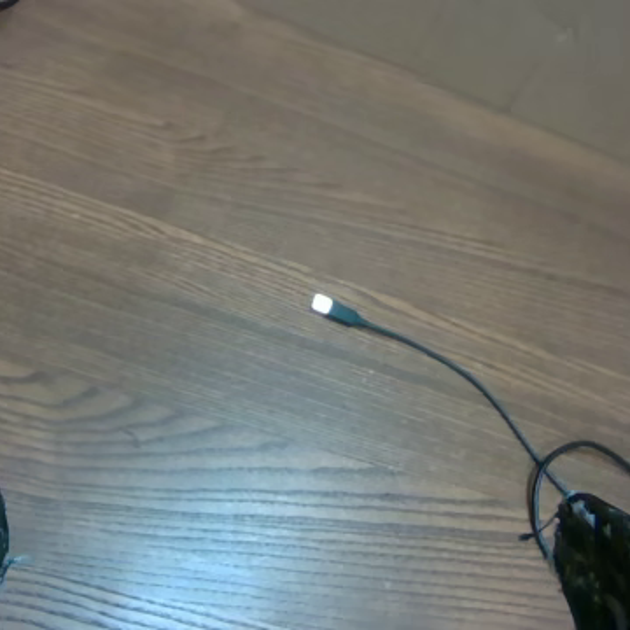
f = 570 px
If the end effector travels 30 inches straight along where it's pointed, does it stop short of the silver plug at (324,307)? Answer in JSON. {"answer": false}
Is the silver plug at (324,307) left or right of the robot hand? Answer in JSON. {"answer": "right"}
